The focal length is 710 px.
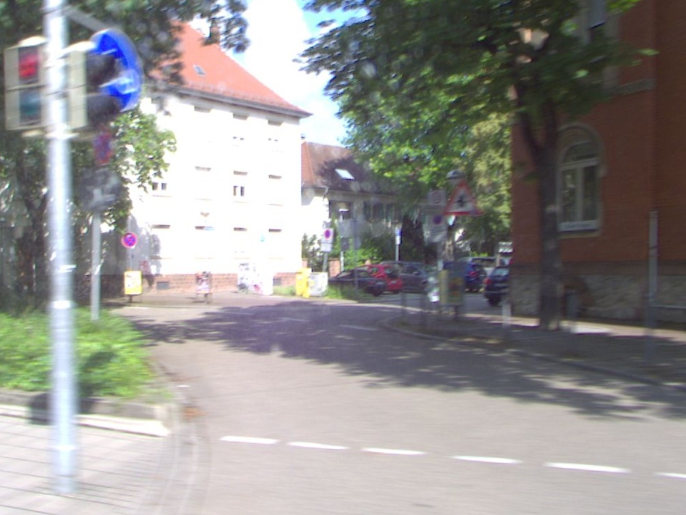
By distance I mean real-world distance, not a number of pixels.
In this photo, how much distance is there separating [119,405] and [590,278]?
1434 centimetres

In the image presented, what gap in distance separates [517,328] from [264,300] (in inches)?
620

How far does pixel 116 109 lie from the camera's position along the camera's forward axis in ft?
16.3

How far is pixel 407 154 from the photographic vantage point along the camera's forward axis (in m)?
43.8

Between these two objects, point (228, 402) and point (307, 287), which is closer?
point (228, 402)

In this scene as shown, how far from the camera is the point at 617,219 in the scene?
58.6ft

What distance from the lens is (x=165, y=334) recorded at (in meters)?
16.0

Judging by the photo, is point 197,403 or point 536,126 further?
point 536,126

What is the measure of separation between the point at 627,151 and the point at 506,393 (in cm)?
1080

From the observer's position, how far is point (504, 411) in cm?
755

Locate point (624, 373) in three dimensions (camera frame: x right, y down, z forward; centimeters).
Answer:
(378, 153, 1023)

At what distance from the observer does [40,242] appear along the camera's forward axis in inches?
1211

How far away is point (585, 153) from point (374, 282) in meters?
15.2

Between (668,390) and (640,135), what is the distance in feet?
31.5

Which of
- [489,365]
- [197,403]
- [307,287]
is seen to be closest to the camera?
[197,403]

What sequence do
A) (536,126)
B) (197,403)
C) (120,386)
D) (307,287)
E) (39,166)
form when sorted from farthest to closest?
(307,287) > (39,166) > (536,126) > (197,403) > (120,386)

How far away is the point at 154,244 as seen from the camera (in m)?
35.1

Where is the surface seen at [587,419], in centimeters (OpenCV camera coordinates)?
(235, 153, 726)

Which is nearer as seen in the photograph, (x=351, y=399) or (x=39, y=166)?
(x=351, y=399)

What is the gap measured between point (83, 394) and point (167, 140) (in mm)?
24947

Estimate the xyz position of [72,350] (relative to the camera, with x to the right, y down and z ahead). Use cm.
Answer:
(-192, 63, 481)

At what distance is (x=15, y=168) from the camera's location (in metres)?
29.1

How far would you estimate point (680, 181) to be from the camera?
16.7 metres
